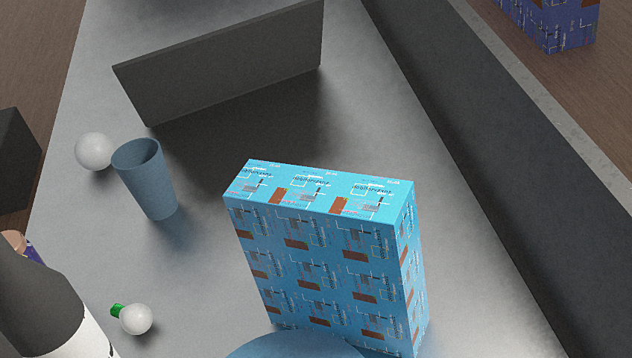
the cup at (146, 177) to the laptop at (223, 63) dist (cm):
26.2
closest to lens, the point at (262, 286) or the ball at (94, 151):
point at (262, 286)
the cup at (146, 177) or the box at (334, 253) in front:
box
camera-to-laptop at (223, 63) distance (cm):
104.0
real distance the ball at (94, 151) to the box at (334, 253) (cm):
57.3
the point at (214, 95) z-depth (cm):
112.6
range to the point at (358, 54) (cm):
119.5
